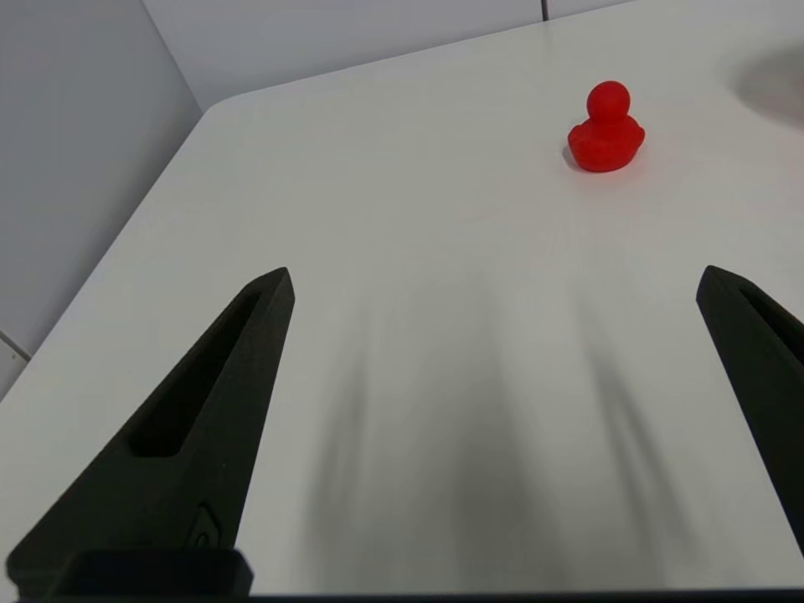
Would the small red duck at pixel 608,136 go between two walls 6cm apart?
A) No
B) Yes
B) Yes
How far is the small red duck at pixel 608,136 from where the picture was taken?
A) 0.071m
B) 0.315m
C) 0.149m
B) 0.315m
